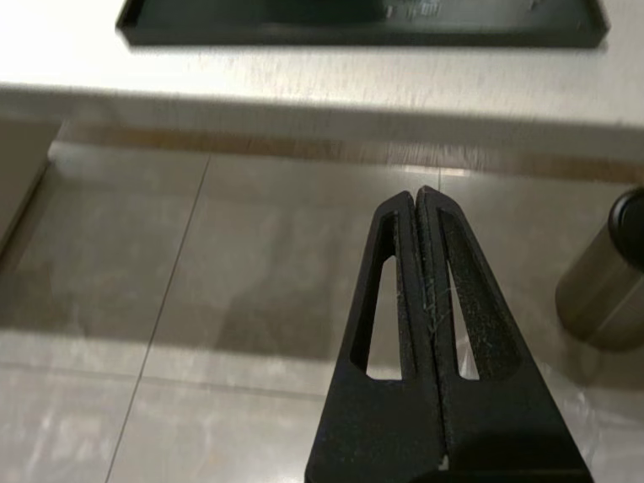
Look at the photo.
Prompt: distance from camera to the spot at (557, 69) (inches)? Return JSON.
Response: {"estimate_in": 15.3}

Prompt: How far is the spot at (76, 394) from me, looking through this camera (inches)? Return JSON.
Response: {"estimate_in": 46.1}

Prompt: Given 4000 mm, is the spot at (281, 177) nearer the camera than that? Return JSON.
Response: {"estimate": true}

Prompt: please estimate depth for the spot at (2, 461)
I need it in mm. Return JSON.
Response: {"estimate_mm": 1117}

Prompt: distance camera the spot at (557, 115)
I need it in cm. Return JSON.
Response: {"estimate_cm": 36.5}

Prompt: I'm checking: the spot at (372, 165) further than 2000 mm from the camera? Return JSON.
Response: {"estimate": false}

